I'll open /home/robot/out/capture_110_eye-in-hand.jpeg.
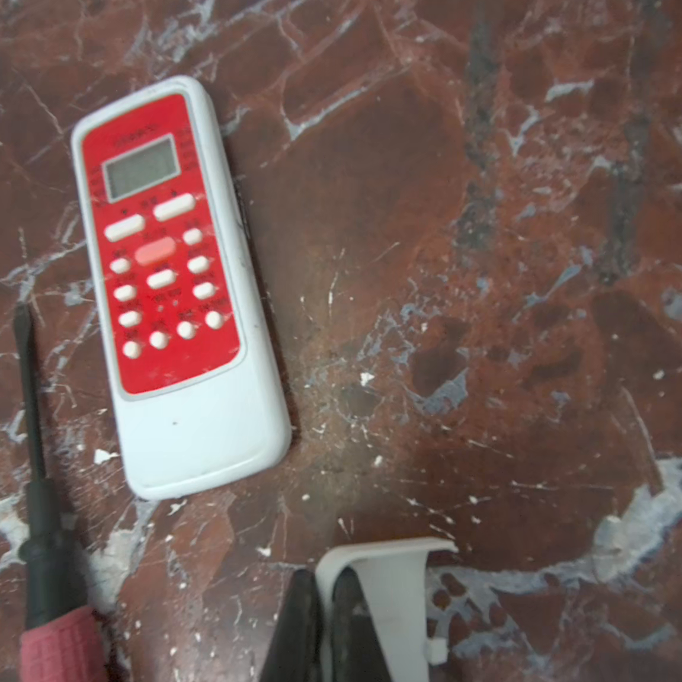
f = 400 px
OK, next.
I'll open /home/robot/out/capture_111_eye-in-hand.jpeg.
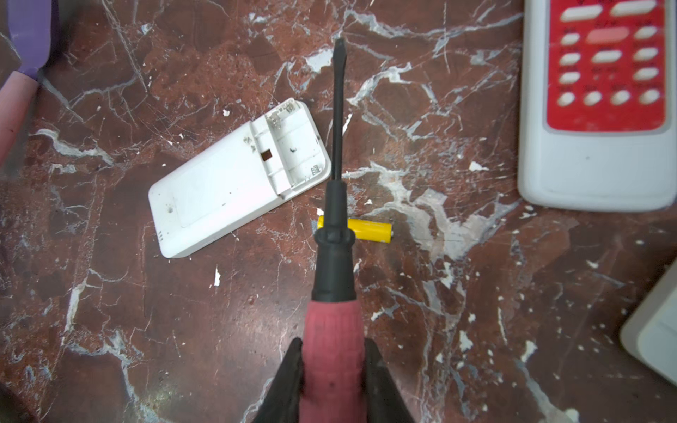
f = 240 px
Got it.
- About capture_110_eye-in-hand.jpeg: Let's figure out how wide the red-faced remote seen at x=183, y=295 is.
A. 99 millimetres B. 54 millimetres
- B. 54 millimetres
